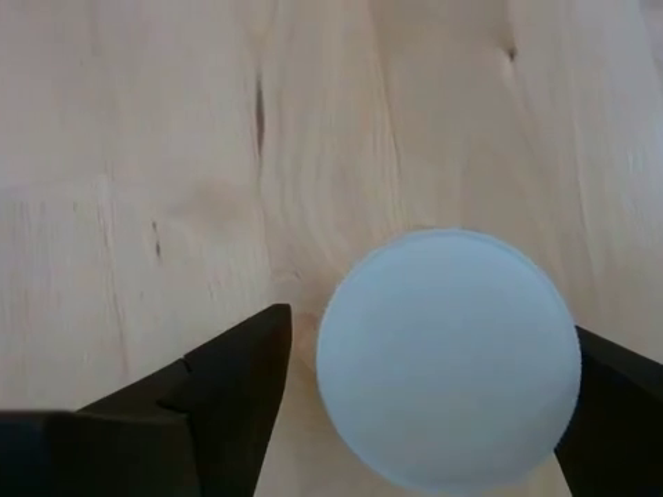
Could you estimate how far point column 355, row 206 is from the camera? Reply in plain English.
The camera is 15.2 centimeters from point column 355, row 206.

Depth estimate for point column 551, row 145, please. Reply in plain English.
It's 15.1 centimeters away.

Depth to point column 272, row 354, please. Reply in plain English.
I'd estimate 9.3 centimeters.

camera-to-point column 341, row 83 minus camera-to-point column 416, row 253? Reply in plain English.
7.4 centimeters.

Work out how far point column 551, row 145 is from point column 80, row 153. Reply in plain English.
My estimate is 16.2 centimeters.

